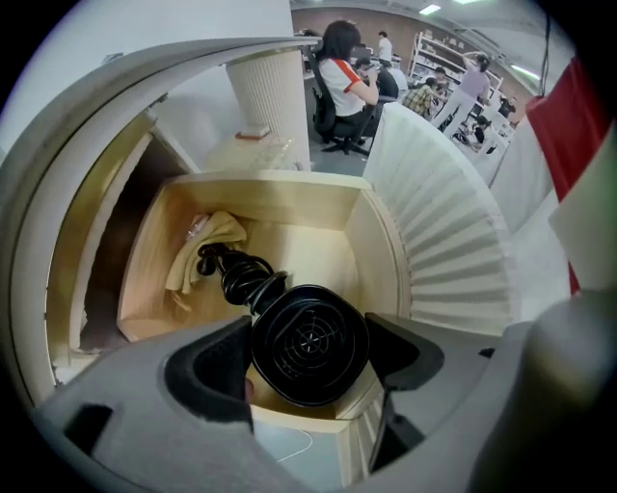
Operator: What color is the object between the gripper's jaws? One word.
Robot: Black
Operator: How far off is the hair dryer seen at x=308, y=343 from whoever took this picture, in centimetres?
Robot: Approx. 9.1 cm.
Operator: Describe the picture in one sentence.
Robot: A gripper holds a black object with a round grille and a coiled cord over an open wooden drawer containing a yellow cloth, with people in a busy room in the background.
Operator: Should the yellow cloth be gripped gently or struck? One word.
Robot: Gently
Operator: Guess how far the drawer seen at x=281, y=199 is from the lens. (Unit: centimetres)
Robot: Approx. 17.5 cm.
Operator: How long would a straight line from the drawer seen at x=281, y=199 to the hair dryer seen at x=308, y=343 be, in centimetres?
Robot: Approx. 15.6 cm.
